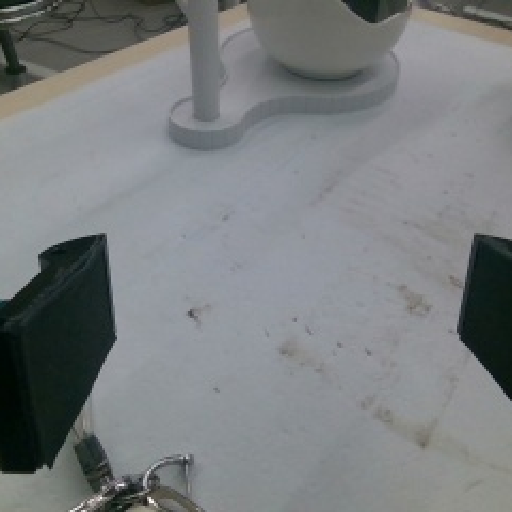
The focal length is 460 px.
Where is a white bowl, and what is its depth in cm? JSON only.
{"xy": [312, 35], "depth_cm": 34.9}
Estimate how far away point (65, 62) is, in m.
1.838
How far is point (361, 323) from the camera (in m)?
0.235
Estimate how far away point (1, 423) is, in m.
0.071
